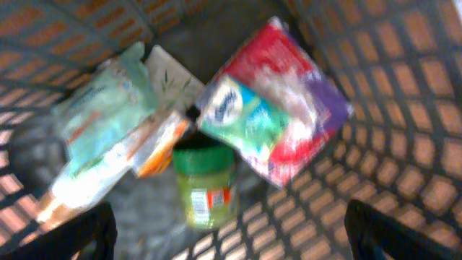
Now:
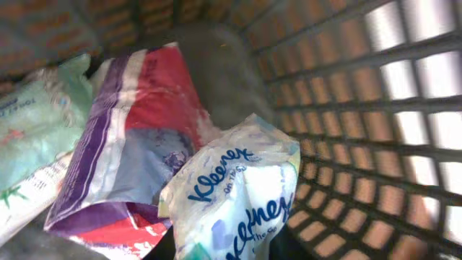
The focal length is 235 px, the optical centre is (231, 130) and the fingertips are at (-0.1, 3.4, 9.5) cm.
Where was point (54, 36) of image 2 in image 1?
[114, 28]
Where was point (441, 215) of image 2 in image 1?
out of view
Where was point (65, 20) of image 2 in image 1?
[120, 12]
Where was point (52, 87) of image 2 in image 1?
[117, 73]
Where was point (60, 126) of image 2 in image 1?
[127, 106]
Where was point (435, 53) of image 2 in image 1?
out of view
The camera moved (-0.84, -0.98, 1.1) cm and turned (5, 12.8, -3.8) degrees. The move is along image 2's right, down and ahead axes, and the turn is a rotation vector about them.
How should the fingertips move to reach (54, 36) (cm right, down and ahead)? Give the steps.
In image 1: (114, 28)
Lens distortion: small
Without the rotation = (114, 28) rotated by (-5, -12.8, 3.8) degrees = (53, 29)
Disparity in y = 29 - 36 = -7 px, too small to triangulate
Estimated depth ≈ 15.8 cm
Right of the camera ≈ -12.1 cm
Down from the camera ≈ -6.4 cm
Offset = (right, down, depth) - fingertips = (-12.1, -6.4, 15.8) - (-0.1, 3.4, 9.5) = (-12.0, -9.8, 6.3) cm
Between the fingers? no
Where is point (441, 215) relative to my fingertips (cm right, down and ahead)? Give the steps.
In image 1: out of view, so can't triangulate
Estimated depth ≈ 16.3 cm
Right of the camera ≈ 14.8 cm
Down from the camera ≈ 6.0 cm
Offset = (right, down, depth) - fingertips = (14.8, 6.0, 16.3) - (-0.1, 3.4, 9.5) = (14.9, 2.6, 6.8) cm
Between the fingers? no
